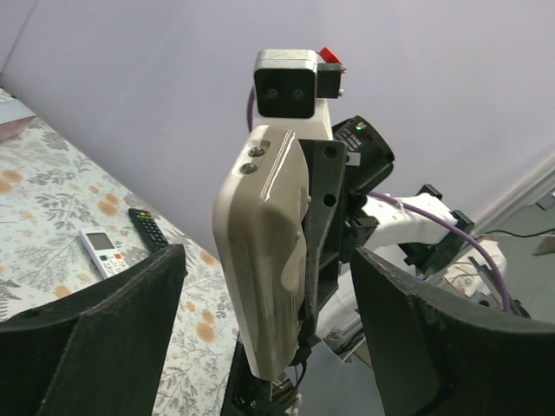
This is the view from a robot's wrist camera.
Looking at this photo, what's the depth of point (208, 337)? Round it. Write numbers in words.
fifty-nine centimetres

Say the depth of point (186, 331). Round it. Write numbers in words.
fifty-seven centimetres

distance camera point (137, 256)
Round it. Write numbers in words.
sixty-two centimetres

Estimate, in the real 3D scene, the distance from point (230, 137) to point (137, 256). Round it. Write numbers in words.
thirty-three centimetres

As seen in the photo, which lies farther from the camera: point (319, 137) or point (244, 107)?
point (244, 107)

Please compare point (230, 137) and point (259, 288) and say which is nearer to the camera.
point (259, 288)

